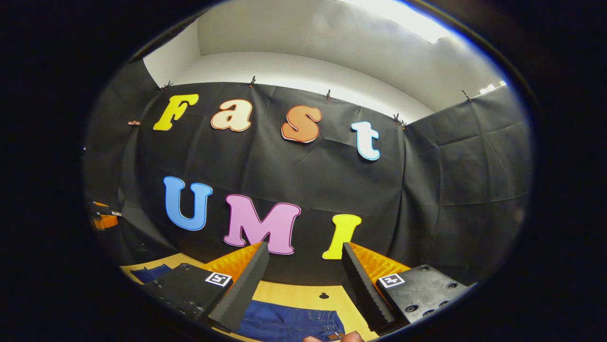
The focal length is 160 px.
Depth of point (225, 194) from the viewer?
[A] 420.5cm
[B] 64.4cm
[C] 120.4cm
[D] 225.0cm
[B]

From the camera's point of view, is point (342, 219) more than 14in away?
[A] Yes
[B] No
[A]

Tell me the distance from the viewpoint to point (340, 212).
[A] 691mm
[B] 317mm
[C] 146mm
[A]

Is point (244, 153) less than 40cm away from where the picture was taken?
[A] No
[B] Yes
[A]

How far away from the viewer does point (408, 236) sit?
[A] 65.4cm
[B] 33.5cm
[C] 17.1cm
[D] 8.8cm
[A]

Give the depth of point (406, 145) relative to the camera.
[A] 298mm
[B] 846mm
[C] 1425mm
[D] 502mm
[B]

